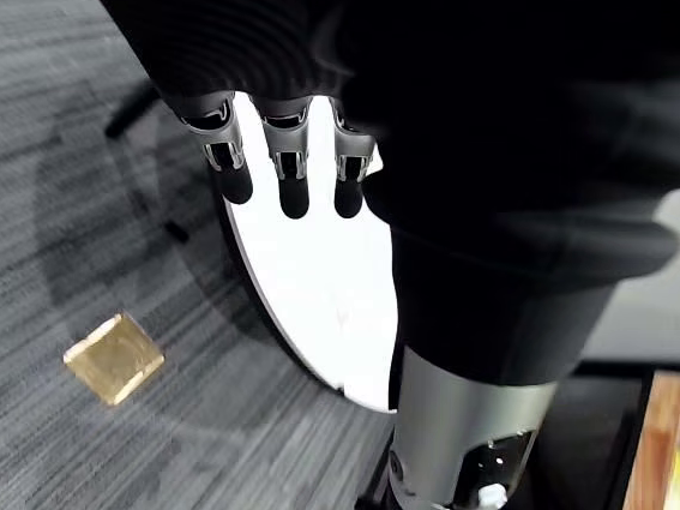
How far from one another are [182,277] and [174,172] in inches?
8.43

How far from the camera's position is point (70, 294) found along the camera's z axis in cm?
61.3

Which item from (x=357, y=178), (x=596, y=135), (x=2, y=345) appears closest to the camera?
(x=596, y=135)

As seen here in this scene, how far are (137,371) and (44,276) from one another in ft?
0.690

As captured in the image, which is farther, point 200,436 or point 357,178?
point 200,436

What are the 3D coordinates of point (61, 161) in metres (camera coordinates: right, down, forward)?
(-0.453, -0.152, 0.630)

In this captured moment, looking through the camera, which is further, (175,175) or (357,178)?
(175,175)

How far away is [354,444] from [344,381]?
68.3 centimetres

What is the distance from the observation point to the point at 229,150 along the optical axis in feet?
0.483

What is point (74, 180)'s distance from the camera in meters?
0.641

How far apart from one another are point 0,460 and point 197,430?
28.6 cm

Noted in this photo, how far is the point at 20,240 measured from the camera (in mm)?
578

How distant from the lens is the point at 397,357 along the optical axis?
8.2cm

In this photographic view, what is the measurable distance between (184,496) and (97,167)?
24.32 inches

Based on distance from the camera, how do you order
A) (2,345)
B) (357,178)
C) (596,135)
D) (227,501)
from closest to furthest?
(596,135), (357,178), (2,345), (227,501)

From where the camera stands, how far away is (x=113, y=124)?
69.4cm

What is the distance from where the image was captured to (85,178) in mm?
651

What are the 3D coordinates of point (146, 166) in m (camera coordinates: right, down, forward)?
(-0.366, -0.168, 0.725)

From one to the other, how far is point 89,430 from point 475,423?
0.728m

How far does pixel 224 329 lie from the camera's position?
796mm

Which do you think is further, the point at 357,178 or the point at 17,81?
the point at 17,81

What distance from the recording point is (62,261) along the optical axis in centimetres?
61.2

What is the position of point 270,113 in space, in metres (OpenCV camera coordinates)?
(-0.023, -0.048, 0.127)
